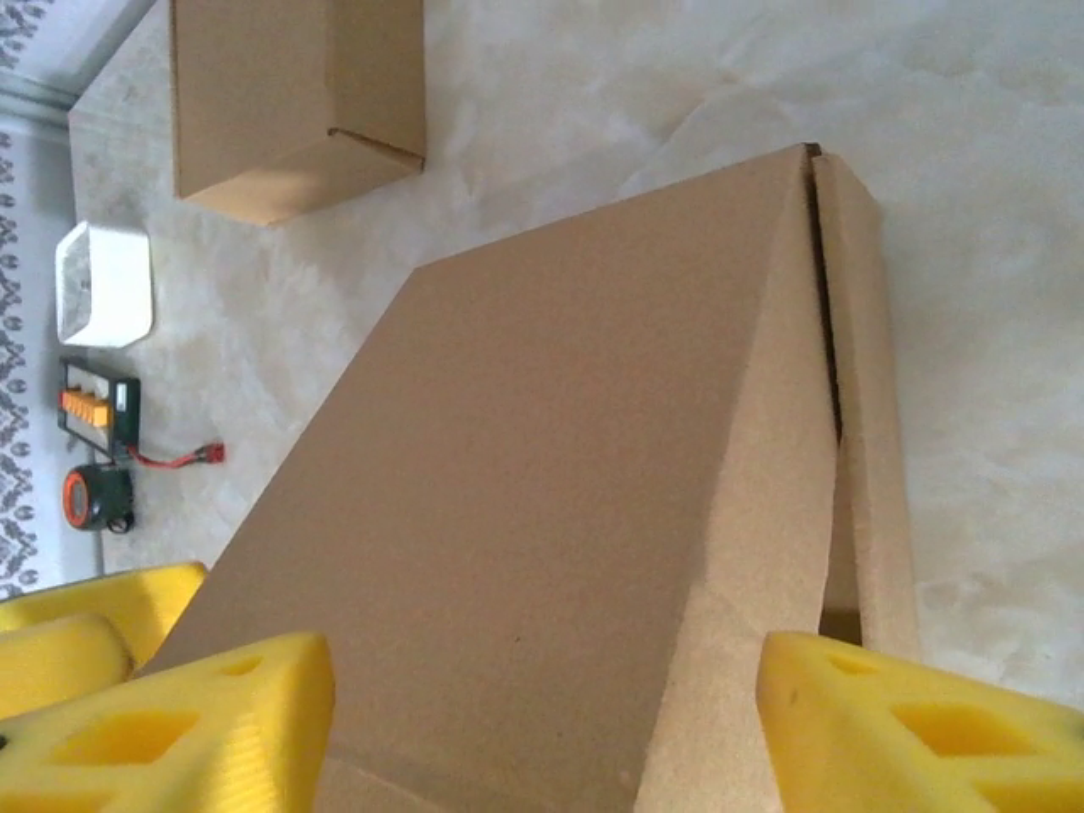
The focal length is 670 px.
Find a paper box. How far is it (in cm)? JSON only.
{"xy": [298, 97], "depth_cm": 28.9}
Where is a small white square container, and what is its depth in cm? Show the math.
Location: (104, 261)
Edge pixels: (104, 226), (104, 346)
Size in pixels = 346 - 226 = 120 px
Actual size: about 9.2 cm
Distance from the camera = focal length * actual size / size in pixels = 670 * 9.2 / 120 = 51.4 cm
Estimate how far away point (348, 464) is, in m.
0.188
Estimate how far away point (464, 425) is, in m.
0.171
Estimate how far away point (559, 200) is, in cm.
26.5
